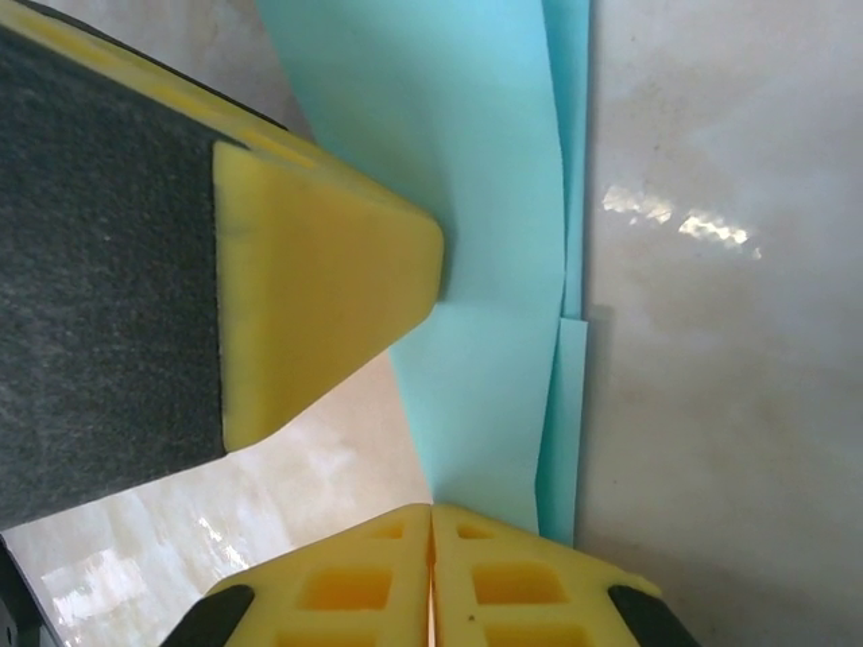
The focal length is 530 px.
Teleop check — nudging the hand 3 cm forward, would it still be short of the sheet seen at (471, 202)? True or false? false
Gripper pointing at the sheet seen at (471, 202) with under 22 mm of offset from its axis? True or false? false
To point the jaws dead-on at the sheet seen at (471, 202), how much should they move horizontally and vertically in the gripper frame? 0.5 cm right, 5.4 cm up
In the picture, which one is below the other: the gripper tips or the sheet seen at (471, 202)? the gripper tips
